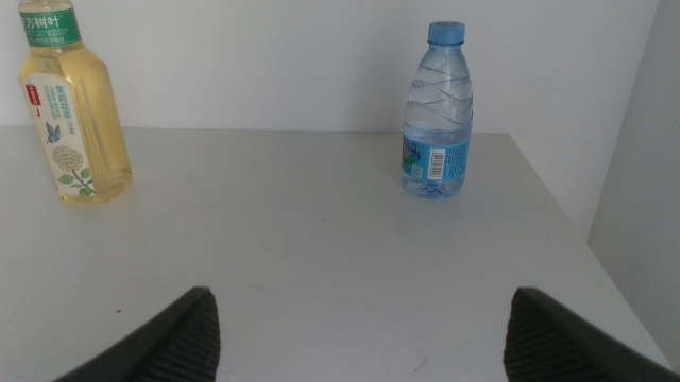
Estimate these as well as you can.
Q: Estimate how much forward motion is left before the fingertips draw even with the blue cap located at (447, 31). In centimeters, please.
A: 33.8cm
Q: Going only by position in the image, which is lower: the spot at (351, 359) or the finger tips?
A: the spot at (351, 359)
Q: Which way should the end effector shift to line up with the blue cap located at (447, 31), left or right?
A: right
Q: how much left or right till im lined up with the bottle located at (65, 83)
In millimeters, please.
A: left 242mm
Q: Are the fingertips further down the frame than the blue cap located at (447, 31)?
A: yes
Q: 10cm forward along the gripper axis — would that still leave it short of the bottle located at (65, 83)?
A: yes
